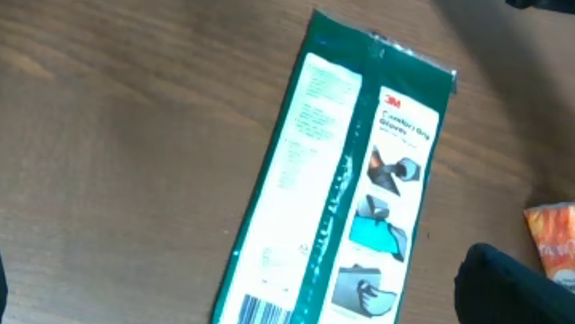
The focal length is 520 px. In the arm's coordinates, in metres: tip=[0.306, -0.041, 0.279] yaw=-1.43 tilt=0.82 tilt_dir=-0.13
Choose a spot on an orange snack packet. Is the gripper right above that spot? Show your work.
Orange snack packet: pixel (564, 223)
Going straight down, the gripper lands at: (110, 265)
Gap right in the image ≈ 0.352 m
Gap up in the image ≈ 0.033 m
Image right, in the arm's axes = (cos(yaw), sin(yaw)) = (cos(-1.43), sin(-1.43)) = (0.140, -0.990)
Image up, in the arm's axes = (-sin(yaw), cos(yaw)) = (0.990, 0.140)
Move = gap right × image right + gap up × image up = 0.352 × (0.140, -0.990) + 0.033 × (0.990, 0.140) = (0.082, -0.344) m
Goal = tip + move = (0.306, -0.041) + (0.082, -0.344) = (0.388, -0.385) m
Distance to move = √(0.082² + (-0.344)²) = 0.354 m
Lined up (within 0.02 m)? 0.354 ≥ 0.02, so no
